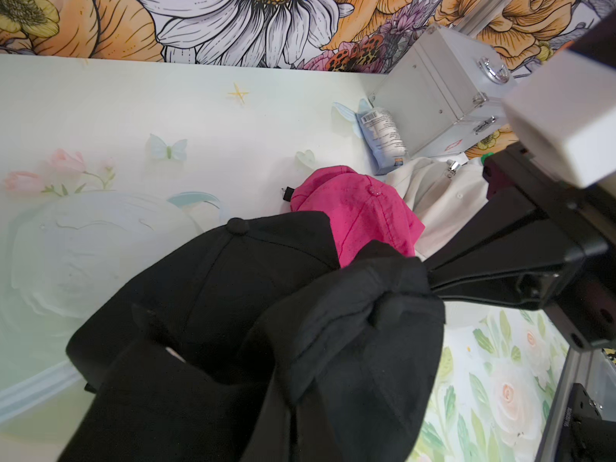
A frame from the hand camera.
> how far is it the labelled white tube at (381, 135) to the surface at (503, 362)
16.8 inches
> Could you estimate how far the labelled white tube at (381, 135) is from the camera?
19.4 inches
> Determine whether the surface at (3, 237) is positioned farther from the camera than the surface at (3, 63). (yes/no)
No
> Distance of the surface at (503, 362) from the lens?
18.2 inches
> Estimate the camera's range to the surface at (494, 172).
6.6 inches
> I'd like the distance from the camera to the surface at (140, 158).
11.0 inches
> From where the camera stands, is the surface at (539, 400) or the surface at (67, 383) closer?
The surface at (67, 383)
> Taking depth into account, what's the distance between the surface at (494, 172) and the surface at (140, 158)?
12.9 inches
